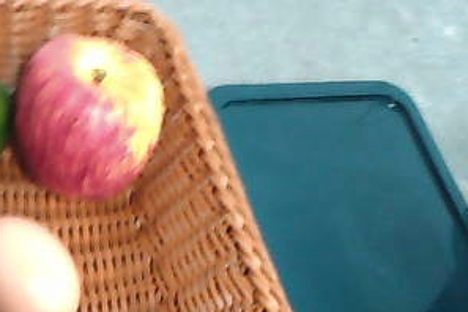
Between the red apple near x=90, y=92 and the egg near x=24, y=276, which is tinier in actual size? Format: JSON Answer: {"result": "egg"}
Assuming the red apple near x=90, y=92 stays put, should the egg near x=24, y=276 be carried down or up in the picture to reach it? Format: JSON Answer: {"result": "up"}
